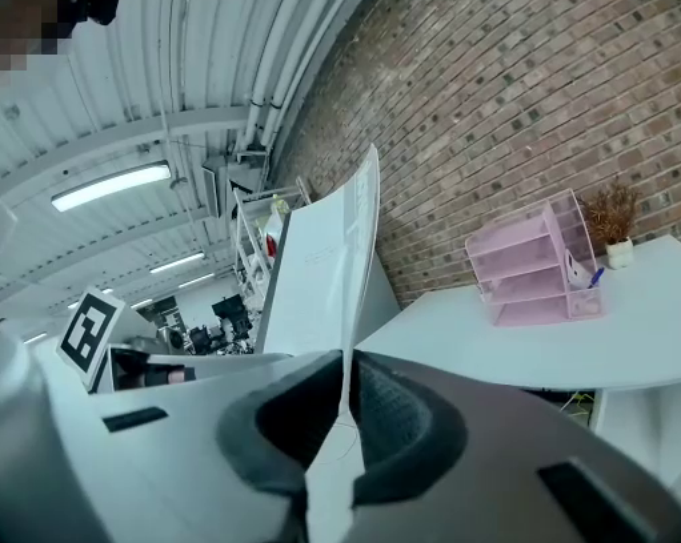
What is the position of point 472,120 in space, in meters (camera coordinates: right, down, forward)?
(0.537, -0.611, 0.595)

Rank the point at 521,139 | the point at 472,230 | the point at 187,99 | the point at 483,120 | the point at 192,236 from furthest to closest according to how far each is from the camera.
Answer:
the point at 192,236 → the point at 187,99 → the point at 472,230 → the point at 483,120 → the point at 521,139

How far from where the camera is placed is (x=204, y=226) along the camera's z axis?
125.14 inches

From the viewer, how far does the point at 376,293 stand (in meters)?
1.197

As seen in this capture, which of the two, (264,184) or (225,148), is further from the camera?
(264,184)

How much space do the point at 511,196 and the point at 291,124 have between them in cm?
187.0

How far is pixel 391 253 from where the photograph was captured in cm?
126.4

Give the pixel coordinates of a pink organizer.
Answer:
(536, 266)

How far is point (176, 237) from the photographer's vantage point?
118.84 inches

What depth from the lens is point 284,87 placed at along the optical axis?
1.086 m

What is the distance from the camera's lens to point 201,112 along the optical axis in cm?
124.3

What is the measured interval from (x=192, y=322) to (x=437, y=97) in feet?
18.349

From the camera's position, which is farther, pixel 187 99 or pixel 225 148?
pixel 225 148

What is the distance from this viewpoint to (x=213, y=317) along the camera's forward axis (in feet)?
14.505

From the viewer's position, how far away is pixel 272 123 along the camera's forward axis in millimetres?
1403

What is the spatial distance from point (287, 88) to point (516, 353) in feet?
6.182

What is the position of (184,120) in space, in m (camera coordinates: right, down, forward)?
(-1.322, -1.229, 1.171)

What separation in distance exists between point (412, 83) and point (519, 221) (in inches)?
31.62
